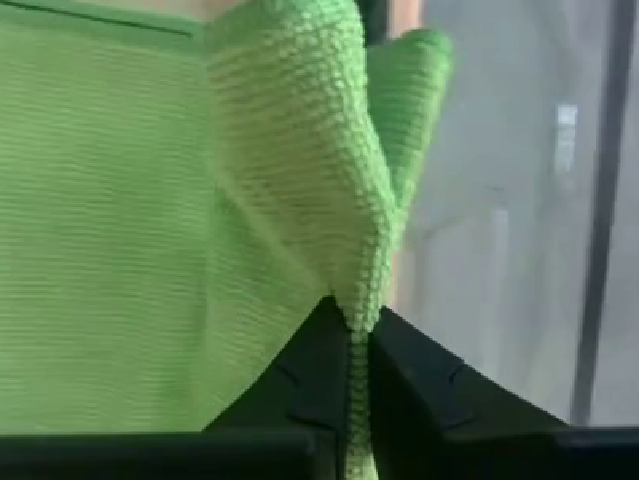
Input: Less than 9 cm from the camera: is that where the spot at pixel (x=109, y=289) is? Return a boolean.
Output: false
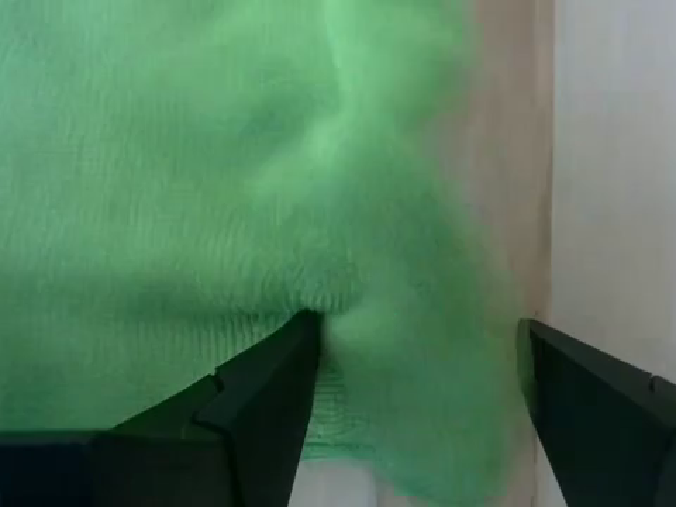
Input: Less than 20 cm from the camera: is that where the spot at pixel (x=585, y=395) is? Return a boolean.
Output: true
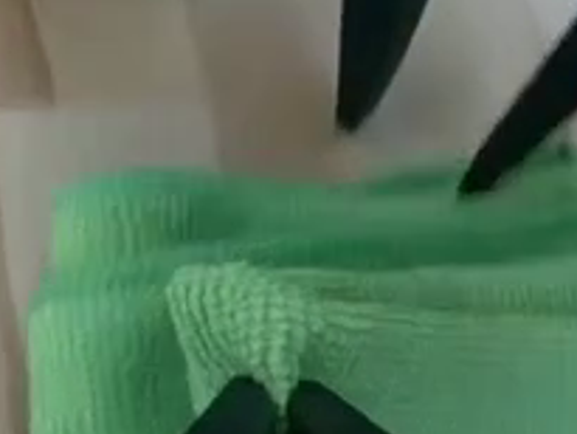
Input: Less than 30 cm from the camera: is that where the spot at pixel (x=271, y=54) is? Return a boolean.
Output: true
